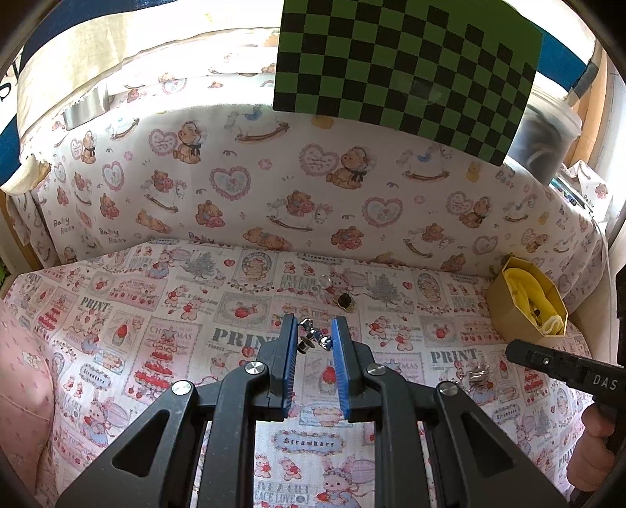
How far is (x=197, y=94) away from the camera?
0.166 m

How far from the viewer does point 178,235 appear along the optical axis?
0.224m

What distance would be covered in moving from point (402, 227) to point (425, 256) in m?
0.050

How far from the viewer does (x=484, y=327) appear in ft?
0.638

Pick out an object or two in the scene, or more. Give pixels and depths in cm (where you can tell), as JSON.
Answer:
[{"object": "printed cloth", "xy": [157, 313], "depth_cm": 16.7}, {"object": "silver charm", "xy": [313, 339]}]

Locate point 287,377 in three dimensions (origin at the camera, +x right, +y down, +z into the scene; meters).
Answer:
(-0.008, 0.040, 0.076)

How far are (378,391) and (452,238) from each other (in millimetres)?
197

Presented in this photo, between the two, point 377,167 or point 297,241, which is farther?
point 297,241

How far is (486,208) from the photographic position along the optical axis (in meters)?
0.182

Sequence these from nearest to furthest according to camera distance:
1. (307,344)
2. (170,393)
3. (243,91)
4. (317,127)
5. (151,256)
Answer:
1. (170,393)
2. (307,344)
3. (317,127)
4. (243,91)
5. (151,256)

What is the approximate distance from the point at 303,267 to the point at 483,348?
0.194 m

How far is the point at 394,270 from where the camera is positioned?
0.769 ft

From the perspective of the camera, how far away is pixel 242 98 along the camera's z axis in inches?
5.60

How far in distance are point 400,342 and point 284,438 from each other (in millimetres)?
116

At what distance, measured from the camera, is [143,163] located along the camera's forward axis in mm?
163

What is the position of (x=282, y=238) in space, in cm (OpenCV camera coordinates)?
(-2.7, -2.1, 22.3)

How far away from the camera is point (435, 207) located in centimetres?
19.0

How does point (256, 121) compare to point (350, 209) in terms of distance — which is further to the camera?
point (350, 209)
